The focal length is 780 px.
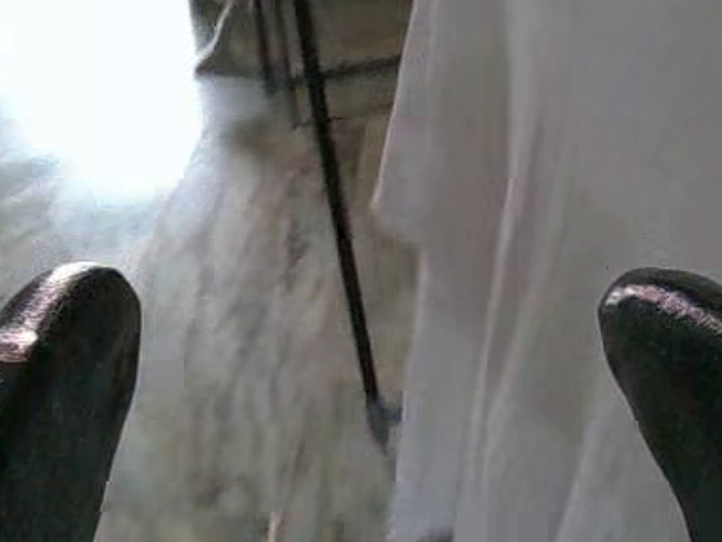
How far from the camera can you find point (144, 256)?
116.1cm

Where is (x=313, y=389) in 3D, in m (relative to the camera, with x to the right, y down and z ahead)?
(-0.060, 0.151, 0.976)

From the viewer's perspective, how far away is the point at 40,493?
0.07 metres

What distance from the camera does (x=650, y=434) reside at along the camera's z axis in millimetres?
95

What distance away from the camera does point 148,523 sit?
2.858 ft

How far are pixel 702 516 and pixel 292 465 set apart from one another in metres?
0.86

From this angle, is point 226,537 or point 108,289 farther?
point 226,537

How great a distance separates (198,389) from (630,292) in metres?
0.93

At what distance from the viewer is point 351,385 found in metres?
0.97

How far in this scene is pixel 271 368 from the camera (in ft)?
3.28

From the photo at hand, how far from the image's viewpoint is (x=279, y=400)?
0.97 metres

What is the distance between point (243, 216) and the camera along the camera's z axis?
3.955 feet

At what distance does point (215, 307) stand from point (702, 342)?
3.360 feet

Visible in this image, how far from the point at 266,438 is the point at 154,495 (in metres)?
0.14

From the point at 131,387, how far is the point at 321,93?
2.175ft

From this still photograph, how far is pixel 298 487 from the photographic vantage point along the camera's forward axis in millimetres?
889

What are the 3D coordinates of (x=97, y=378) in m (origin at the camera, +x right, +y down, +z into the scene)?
(-0.029, 0.012, 0.085)

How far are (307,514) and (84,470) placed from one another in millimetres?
827

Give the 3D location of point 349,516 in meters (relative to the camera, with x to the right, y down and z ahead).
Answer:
(-0.012, 0.276, 0.864)
